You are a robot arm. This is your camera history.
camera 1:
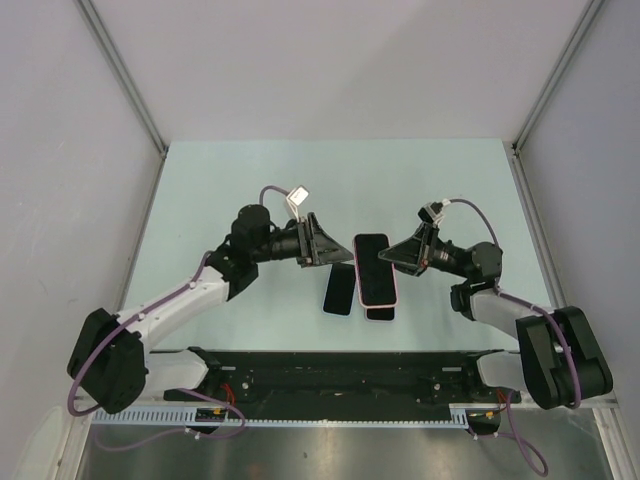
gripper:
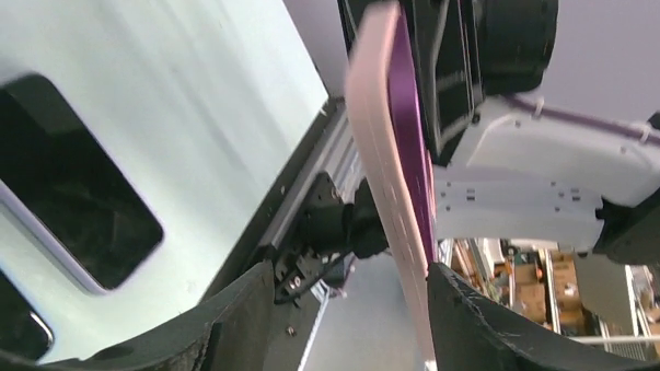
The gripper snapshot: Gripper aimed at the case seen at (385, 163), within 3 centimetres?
no
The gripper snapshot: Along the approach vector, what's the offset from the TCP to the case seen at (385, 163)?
1.2 centimetres
